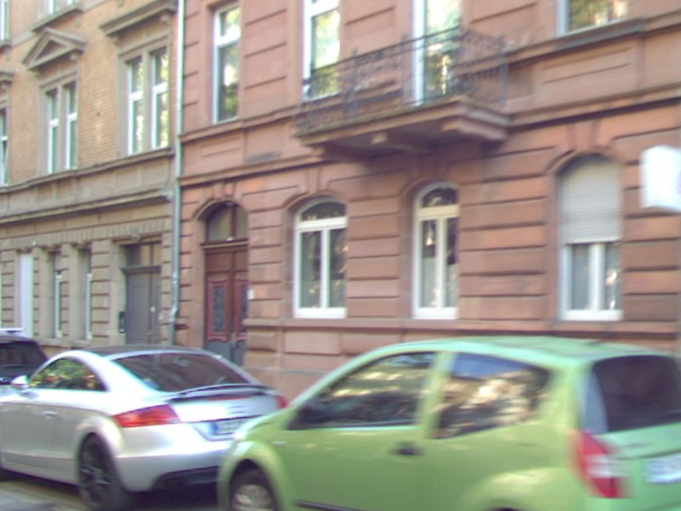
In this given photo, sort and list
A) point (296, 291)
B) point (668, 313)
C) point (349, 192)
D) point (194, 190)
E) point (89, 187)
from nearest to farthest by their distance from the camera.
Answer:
point (668, 313)
point (349, 192)
point (296, 291)
point (194, 190)
point (89, 187)

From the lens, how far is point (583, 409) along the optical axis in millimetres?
4264

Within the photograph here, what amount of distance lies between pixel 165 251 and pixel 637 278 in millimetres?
10577

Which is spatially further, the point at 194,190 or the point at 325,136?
the point at 194,190

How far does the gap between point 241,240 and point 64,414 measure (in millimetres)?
8714

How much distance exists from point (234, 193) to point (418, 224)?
4572 millimetres

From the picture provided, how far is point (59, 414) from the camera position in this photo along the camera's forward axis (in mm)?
8229

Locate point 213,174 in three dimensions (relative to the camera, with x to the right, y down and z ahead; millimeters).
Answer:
(-2189, -1400, 16903)

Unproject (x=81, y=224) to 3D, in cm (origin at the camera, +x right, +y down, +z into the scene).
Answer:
(-550, -62, 2097)

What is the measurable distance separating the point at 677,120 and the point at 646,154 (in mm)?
508

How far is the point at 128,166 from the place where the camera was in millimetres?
19433

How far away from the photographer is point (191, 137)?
690 inches

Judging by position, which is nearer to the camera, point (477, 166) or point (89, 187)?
point (477, 166)

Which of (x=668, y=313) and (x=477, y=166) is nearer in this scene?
(x=668, y=313)

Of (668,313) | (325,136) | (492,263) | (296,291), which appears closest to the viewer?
(668,313)

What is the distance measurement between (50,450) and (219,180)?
897 cm

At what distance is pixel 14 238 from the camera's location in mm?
23842

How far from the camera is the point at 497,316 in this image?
11.5 metres

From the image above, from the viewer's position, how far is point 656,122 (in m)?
9.78

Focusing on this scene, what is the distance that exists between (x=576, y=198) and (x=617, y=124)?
1.12 meters

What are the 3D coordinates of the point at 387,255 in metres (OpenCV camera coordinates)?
(0.72, 0.00, 13.27)

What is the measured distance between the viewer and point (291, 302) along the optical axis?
15.4 m

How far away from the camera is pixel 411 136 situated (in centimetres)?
1224
